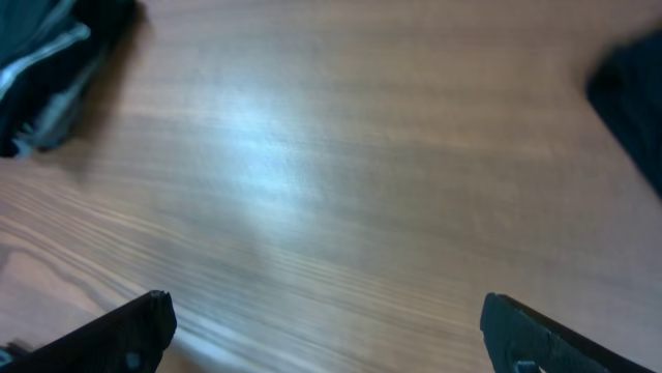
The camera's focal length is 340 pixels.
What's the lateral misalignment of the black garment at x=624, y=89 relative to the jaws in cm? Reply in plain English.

Close to 22.8 cm to the right.

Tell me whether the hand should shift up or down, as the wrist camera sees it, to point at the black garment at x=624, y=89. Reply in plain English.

Needs to go up.

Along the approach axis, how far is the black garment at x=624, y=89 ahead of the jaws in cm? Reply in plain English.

Something like 19.4 cm.

